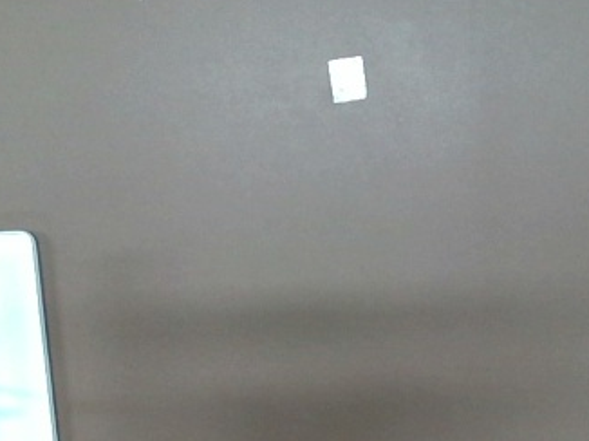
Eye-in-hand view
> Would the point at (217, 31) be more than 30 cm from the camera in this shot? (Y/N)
Y
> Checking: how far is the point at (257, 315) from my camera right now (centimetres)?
53.9 cm
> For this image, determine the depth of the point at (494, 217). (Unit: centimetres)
52.1 cm
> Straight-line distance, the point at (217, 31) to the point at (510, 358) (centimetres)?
32.9 cm
